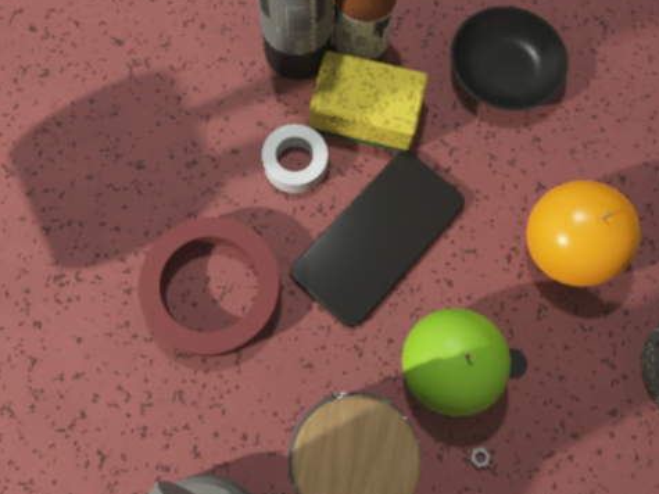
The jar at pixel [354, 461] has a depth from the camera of 14.1 inches.
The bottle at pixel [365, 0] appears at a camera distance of 18.9 inches.
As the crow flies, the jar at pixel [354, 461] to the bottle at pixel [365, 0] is 13.0 inches.
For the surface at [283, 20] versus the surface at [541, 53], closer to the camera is the surface at [283, 20].
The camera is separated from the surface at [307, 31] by 19.6 inches.
